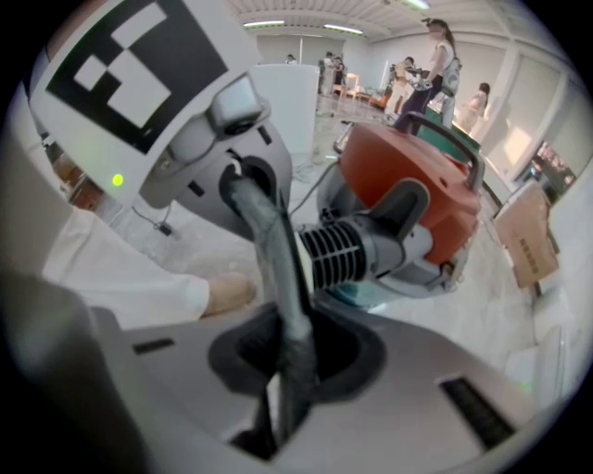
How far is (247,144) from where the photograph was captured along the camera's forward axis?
0.085 meters

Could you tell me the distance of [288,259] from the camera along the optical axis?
0.082 meters

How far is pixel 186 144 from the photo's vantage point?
0.174 feet

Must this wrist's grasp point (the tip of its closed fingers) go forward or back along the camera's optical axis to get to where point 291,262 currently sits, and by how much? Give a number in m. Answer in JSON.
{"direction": "back", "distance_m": 0.025}

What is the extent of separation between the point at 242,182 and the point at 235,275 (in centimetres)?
38.8

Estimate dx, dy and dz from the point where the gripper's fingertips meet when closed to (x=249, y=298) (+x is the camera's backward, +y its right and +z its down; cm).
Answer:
(-30.0, -15.5, 15.6)

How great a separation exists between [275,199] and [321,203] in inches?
4.08

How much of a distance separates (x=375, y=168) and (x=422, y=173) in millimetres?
44

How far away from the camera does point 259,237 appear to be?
3.65 inches

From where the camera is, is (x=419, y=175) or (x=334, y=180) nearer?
(x=419, y=175)

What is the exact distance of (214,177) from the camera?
82mm

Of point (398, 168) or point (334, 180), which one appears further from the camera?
point (334, 180)

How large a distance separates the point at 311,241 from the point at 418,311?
1.959 feet

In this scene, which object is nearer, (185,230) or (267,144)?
(267,144)

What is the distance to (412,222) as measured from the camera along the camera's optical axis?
3.20 inches

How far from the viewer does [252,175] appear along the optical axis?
11.7 cm

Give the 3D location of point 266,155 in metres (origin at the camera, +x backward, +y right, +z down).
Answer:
(-0.099, -0.026, -0.060)

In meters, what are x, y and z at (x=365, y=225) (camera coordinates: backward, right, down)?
(-0.103, 0.051, -0.006)

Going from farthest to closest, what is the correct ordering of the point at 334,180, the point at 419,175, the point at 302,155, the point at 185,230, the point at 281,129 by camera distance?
the point at 302,155 > the point at 281,129 > the point at 185,230 > the point at 334,180 > the point at 419,175

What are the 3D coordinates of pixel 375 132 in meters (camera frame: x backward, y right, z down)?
(-0.111, 0.075, -0.100)

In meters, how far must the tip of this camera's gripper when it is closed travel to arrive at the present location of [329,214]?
0.117

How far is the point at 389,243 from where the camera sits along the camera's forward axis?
0.322ft

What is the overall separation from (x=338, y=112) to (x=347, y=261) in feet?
9.337

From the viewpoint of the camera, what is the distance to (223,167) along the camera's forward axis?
0.271ft

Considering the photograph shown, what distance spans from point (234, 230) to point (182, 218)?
0.716 metres

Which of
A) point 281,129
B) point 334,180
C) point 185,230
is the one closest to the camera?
point 334,180

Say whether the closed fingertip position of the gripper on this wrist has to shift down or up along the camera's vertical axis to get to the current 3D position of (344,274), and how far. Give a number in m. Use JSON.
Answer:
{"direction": "up", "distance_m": 0.022}
